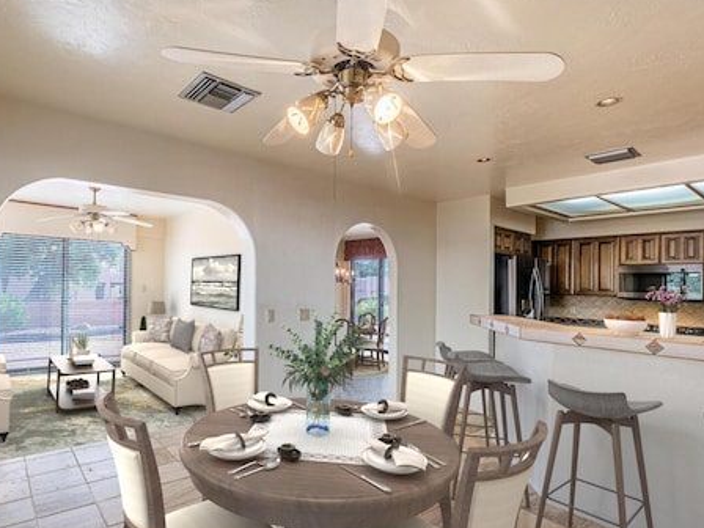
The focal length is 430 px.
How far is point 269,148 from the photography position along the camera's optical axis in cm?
351

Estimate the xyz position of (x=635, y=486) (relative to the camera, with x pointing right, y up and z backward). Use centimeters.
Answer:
(166, -133, -269)

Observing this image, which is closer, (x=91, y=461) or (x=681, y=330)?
(x=91, y=461)

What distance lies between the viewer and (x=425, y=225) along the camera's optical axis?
18.4ft

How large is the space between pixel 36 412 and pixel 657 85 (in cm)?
592

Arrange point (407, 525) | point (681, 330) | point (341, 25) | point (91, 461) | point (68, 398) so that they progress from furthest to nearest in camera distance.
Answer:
point (681, 330)
point (68, 398)
point (91, 461)
point (407, 525)
point (341, 25)

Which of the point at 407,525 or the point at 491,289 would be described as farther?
the point at 491,289

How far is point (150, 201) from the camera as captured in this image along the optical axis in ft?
20.2

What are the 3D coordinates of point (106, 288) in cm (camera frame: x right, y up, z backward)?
(-431, -43, -698)

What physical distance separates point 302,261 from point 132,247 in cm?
460

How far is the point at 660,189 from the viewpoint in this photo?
4.07 meters

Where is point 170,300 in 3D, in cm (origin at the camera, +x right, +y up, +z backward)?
(-336, -68, -747)

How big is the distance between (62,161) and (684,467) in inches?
166

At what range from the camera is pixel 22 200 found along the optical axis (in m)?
5.97

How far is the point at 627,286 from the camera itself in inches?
223

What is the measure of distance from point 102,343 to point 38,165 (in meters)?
5.26

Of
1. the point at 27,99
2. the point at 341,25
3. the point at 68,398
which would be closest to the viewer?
the point at 341,25

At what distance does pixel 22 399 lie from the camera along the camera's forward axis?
465 centimetres

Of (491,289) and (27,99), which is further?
(491,289)

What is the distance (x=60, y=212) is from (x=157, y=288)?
2.04 metres

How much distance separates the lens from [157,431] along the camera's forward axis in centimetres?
383

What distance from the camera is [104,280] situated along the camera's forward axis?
6.98 m

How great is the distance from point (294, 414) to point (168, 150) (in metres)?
2.29
